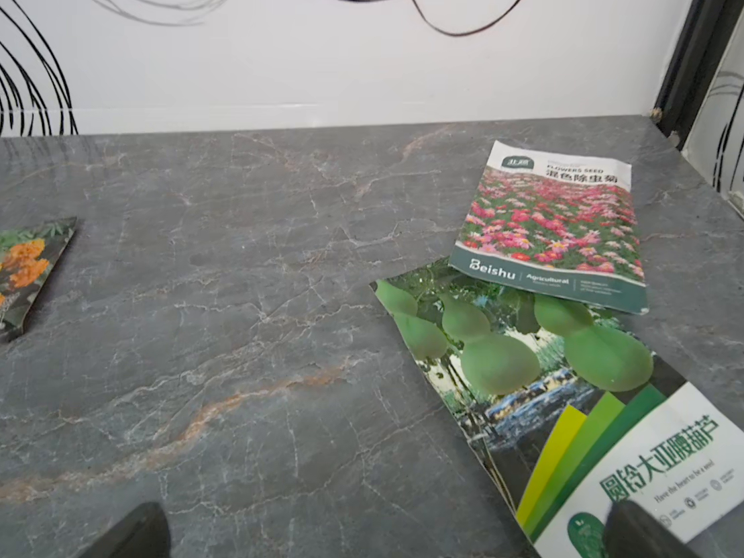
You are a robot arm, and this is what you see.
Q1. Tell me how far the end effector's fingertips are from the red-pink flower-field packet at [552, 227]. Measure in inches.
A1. 9.8 in

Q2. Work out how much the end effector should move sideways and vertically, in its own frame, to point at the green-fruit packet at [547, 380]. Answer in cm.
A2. Right by 7.7 cm / down by 6.0 cm

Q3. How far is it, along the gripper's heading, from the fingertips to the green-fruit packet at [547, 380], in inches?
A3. 4.5 in

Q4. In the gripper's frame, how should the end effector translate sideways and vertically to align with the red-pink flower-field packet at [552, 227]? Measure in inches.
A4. Right by 4.3 in / down by 1.0 in

